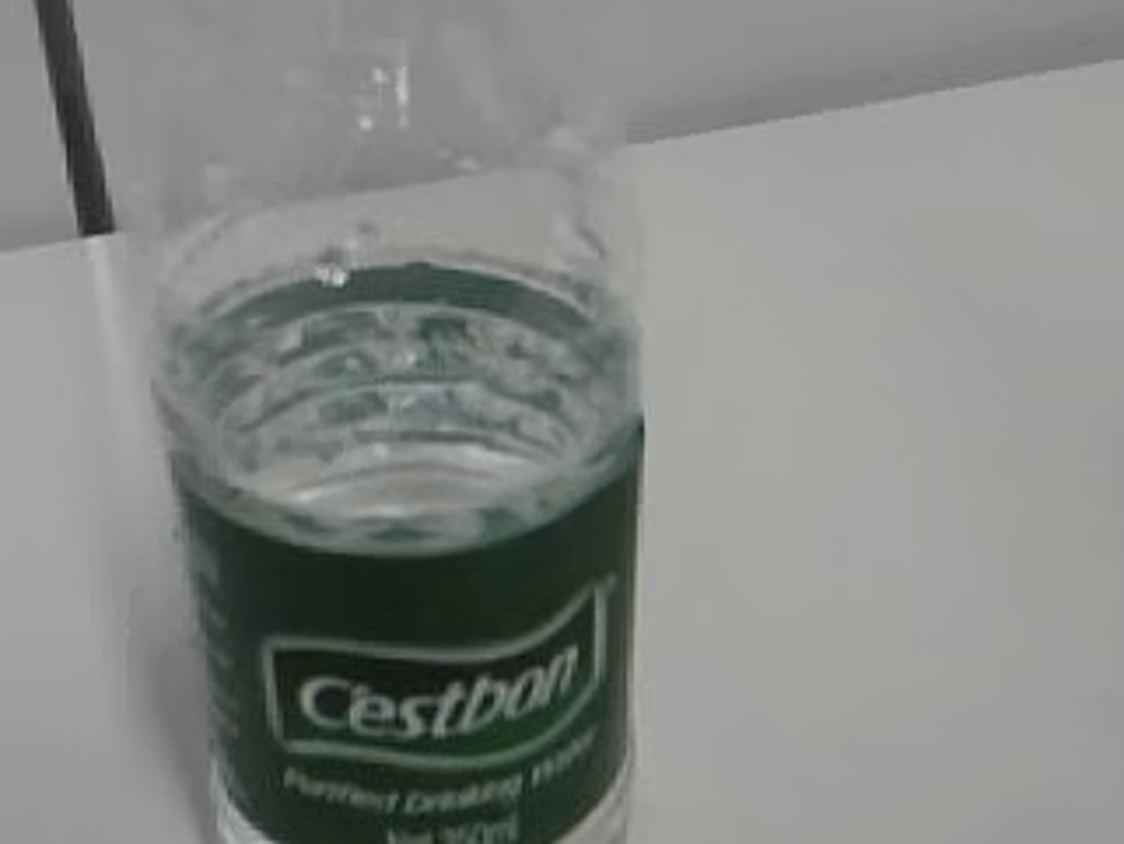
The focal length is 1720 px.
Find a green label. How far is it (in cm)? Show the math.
Position in the image: (414, 705)
Edges: (212, 681), (628, 655)
Apparent size = √((628 − 212)² + (681 − 655)²) = 417 px
Actual size ≈ 5.1 cm
Distance = focal length × actual size ÷ apparent size = 1720 × 5.1 ÷ 417 = 21.0 cm
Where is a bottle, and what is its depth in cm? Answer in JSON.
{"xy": [376, 362], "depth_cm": 18.5}
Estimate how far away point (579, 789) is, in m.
0.219
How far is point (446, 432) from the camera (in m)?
0.185
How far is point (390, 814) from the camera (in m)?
0.208
